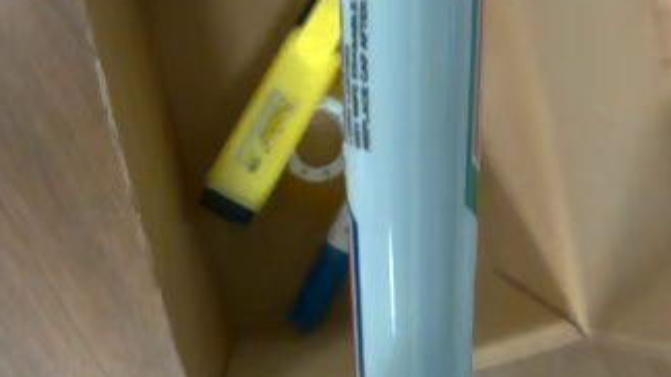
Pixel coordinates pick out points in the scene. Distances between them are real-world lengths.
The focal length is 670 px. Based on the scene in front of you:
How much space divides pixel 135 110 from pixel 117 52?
0.068 ft

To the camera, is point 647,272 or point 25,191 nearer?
point 647,272

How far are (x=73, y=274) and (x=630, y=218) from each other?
245mm

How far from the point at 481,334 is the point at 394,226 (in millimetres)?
194

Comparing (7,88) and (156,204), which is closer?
(156,204)

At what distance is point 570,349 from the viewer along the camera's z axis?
335 mm

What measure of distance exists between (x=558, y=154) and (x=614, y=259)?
51mm

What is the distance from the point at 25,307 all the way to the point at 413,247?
28.8 cm

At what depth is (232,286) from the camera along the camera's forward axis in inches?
12.64

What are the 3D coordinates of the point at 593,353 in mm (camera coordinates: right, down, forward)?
(135, 86, 336)

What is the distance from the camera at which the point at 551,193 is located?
232 mm

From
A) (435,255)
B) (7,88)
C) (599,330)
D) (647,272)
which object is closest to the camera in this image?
(435,255)

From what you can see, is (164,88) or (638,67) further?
(164,88)

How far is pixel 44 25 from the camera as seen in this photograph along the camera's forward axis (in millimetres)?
308

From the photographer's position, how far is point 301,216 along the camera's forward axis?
0.319m

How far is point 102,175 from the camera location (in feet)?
1.034

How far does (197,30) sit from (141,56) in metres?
0.041

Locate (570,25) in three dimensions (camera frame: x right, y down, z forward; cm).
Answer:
(8.9, -6.1, 24.5)

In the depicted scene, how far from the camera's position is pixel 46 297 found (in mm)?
319

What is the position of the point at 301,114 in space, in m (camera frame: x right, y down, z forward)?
(-0.013, -0.031, 0.286)

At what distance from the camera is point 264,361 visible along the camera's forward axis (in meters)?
0.283

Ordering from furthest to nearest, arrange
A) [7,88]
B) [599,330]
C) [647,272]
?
[7,88]
[647,272]
[599,330]

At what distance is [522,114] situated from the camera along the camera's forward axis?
0.789ft
